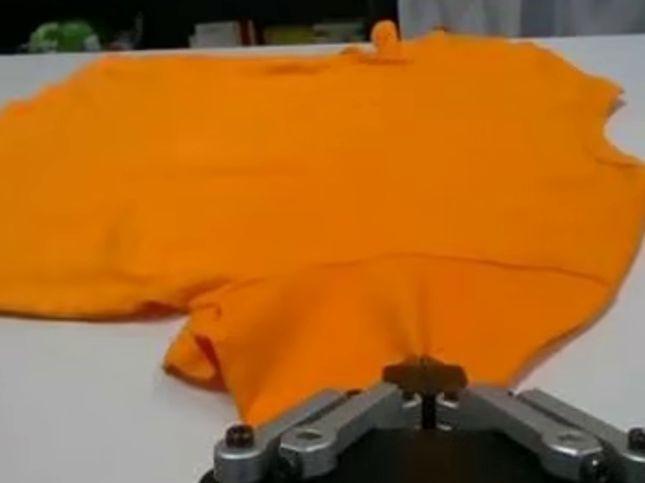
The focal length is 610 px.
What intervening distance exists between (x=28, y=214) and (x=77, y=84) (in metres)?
0.271

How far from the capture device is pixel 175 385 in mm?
259

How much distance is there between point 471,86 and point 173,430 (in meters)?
0.385

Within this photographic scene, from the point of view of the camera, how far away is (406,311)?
26.7cm

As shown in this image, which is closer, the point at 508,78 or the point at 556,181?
the point at 556,181

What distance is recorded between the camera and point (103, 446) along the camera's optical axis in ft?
0.778

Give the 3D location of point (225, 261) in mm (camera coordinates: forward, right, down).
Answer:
(329, -50, 10)

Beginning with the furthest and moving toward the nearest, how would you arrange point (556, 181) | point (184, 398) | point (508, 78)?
point (508, 78)
point (556, 181)
point (184, 398)

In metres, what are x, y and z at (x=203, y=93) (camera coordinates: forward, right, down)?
(0.574, -0.108, -0.136)

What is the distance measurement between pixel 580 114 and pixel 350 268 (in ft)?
0.801

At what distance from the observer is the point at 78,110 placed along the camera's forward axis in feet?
1.886

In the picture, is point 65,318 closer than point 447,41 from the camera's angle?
Yes

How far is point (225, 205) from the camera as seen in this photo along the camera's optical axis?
0.384 metres

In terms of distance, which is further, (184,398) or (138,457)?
(184,398)

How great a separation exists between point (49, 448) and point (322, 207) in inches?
7.43

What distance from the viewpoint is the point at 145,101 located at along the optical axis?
57.4 centimetres

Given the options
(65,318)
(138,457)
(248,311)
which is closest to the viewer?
(138,457)

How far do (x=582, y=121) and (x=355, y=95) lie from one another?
192 millimetres

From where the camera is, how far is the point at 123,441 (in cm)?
23.8

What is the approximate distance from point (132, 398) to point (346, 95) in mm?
341

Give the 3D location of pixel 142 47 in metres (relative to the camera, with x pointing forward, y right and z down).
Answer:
(2.050, -0.584, -0.636)

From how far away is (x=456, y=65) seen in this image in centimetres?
55.6

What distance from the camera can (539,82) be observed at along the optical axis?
0.493 metres
